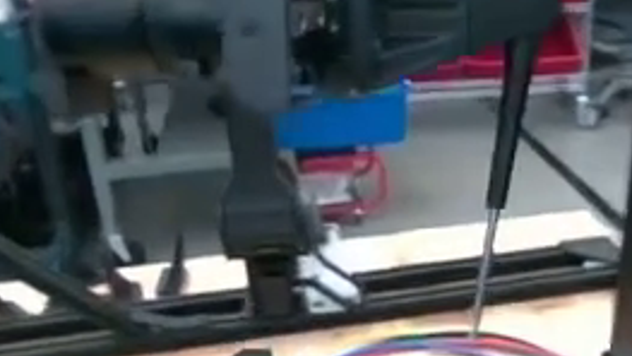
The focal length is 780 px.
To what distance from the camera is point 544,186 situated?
308.1 cm

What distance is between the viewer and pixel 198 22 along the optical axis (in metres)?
0.30

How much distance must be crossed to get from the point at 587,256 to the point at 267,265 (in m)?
0.35

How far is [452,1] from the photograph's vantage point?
285mm

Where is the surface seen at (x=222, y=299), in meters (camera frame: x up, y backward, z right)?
(-0.128, -0.812, -0.097)

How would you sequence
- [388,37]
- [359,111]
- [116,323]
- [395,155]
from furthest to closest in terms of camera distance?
[395,155], [359,111], [116,323], [388,37]

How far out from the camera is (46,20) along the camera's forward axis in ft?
1.05

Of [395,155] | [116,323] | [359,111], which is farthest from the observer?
[395,155]

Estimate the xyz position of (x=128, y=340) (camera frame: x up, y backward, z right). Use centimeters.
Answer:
(-16.0, -76.2, -18.3)

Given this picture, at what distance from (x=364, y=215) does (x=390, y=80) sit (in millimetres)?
2694

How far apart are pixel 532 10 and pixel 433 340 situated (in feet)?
1.65

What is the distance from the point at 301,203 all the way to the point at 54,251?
2.12 meters

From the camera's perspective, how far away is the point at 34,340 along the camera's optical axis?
0.79 meters

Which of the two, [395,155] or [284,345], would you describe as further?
[395,155]

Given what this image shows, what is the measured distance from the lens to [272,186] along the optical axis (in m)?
0.73

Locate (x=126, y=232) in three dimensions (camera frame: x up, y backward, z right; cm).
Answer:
(-20.5, -290.5, -69.5)

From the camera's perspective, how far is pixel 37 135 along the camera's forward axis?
8.517 ft

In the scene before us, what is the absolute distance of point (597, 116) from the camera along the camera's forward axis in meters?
3.72

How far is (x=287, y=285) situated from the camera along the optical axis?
30.40 inches

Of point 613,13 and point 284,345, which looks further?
point 613,13

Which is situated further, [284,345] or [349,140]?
[349,140]

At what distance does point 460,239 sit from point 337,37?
68.9 cm

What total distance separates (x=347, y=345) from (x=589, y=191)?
2.46 meters
